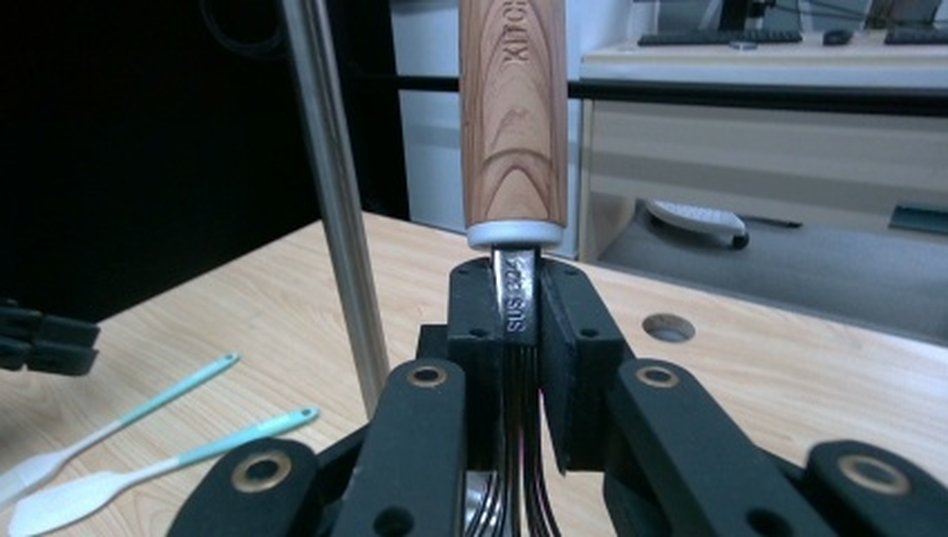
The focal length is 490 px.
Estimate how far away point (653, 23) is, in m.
1.88
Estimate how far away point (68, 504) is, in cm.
34.2
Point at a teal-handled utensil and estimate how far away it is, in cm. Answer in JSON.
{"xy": [41, 466], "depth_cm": 37.0}
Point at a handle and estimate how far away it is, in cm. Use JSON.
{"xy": [510, 27], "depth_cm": 9.9}
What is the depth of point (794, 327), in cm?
46.9
